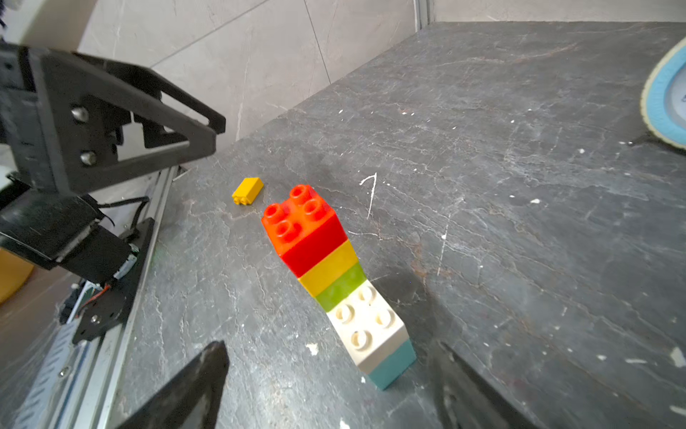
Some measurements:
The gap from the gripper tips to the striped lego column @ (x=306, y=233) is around two inches.
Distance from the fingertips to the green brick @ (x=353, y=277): two inches.
